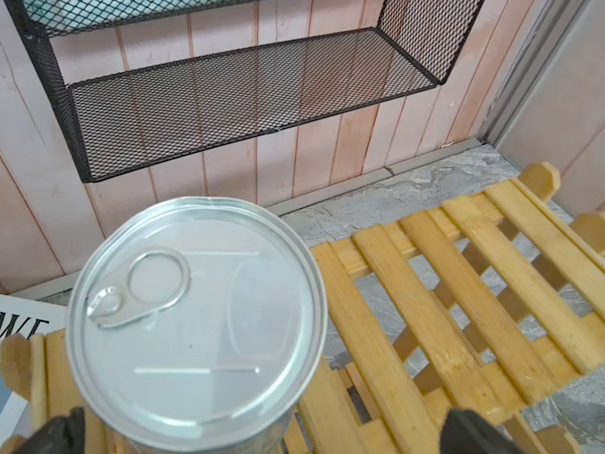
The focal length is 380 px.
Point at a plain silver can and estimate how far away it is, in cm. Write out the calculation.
Pixel: (198, 316)
Endpoints: (80, 273), (306, 385)
Size in pixels = √((306 - 80)² + (385 - 273)²) = 252 px
Physical size ≈ 7.4 cm
Depth = focal length × physical size / size in pixels = 380 × 7.4 / 252 = 11.2 cm
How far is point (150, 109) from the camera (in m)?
0.319
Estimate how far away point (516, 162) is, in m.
0.716
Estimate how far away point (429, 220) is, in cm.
21.6
